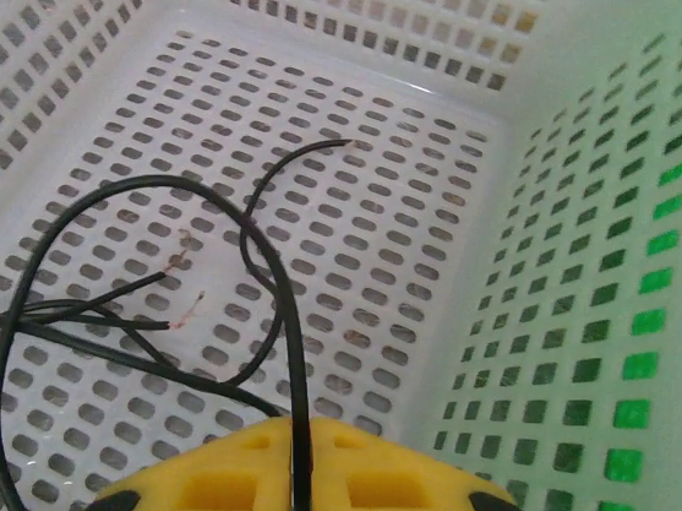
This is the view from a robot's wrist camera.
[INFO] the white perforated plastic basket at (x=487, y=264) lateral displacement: right by 0.071 m
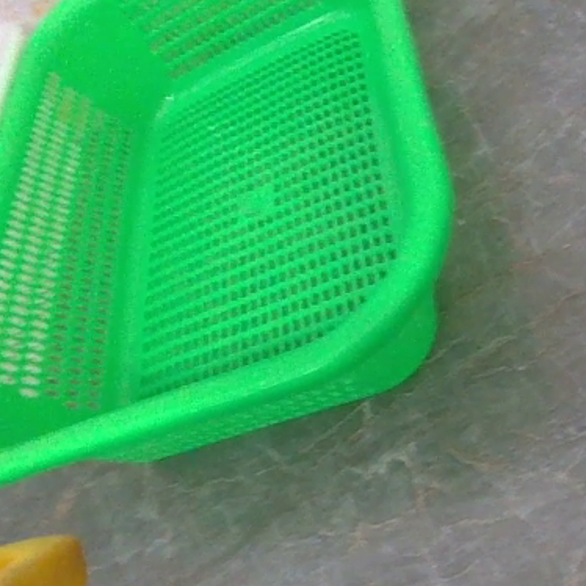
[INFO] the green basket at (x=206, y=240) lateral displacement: left by 0.103 m
